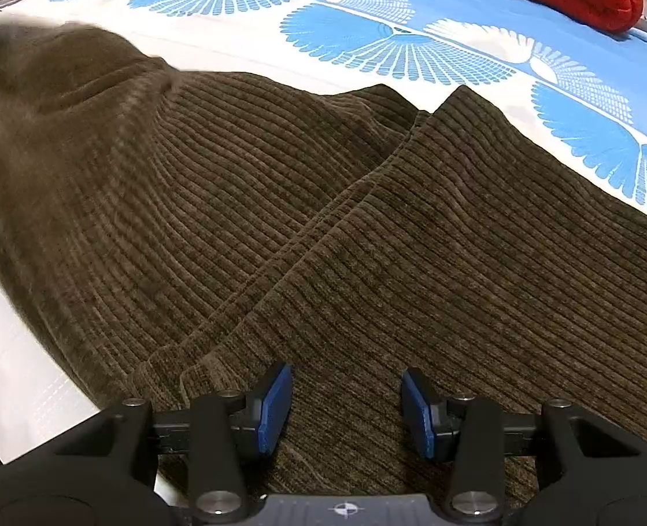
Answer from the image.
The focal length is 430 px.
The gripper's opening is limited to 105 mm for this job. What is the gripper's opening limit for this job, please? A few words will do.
105 mm
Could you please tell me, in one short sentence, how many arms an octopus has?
An octopus has eight arms.
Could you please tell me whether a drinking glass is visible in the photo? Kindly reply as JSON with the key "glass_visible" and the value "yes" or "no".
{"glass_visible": "no"}
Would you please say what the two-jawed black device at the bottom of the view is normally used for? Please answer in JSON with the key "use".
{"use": "gripping and picking up objects"}
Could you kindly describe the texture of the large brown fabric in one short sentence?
The brown fabric has a ribbed texture with raised parallel lines, like corduroy.
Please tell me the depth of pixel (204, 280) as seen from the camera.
16.8 cm.
